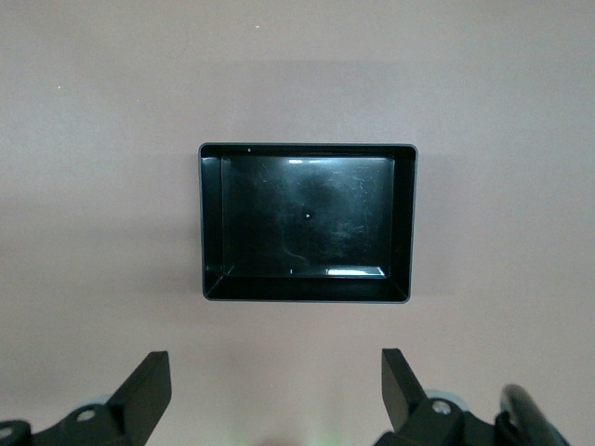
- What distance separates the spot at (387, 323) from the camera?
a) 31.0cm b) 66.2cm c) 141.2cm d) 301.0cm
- b
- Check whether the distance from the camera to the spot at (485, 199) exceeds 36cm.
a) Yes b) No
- a
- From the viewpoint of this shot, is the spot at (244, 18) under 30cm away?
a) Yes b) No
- b
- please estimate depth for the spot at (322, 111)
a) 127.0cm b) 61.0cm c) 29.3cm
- b
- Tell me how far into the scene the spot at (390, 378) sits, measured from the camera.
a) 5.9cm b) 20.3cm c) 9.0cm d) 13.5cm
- d
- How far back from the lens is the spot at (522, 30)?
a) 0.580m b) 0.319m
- a
